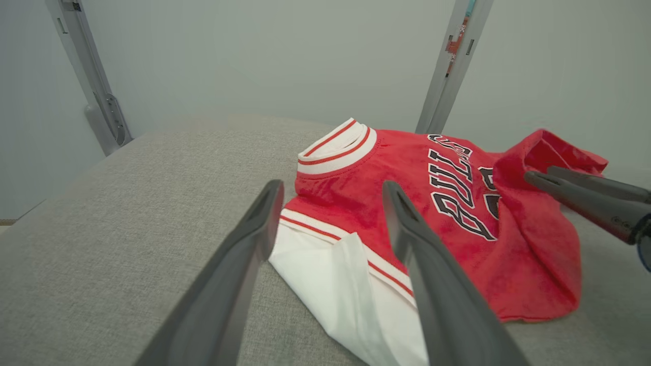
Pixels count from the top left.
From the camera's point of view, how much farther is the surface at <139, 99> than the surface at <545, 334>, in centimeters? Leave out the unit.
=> 61.2
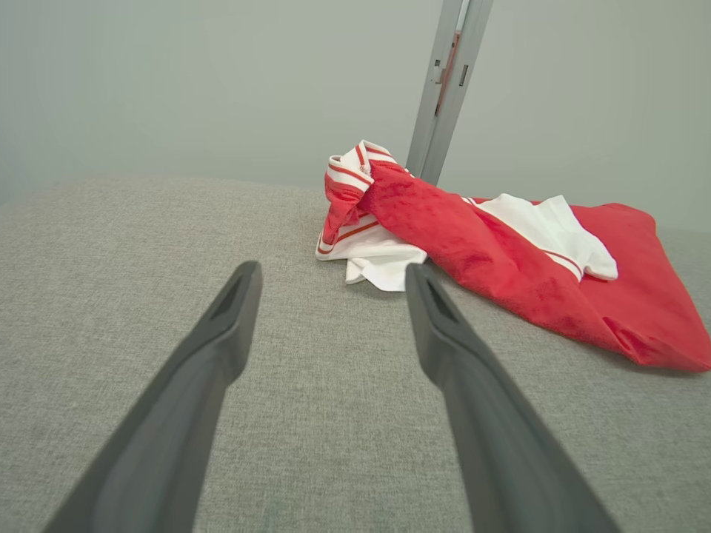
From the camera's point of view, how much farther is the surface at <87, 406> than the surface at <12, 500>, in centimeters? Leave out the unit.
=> 3.6
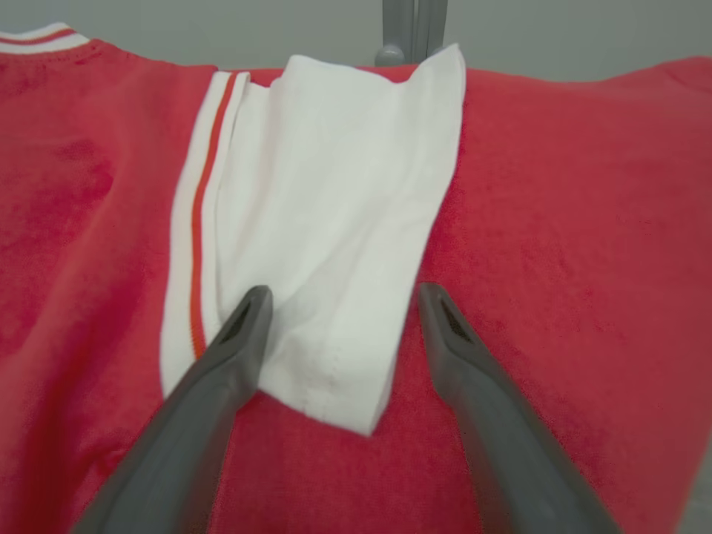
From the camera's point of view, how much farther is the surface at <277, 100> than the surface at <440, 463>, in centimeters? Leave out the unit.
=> 6.6
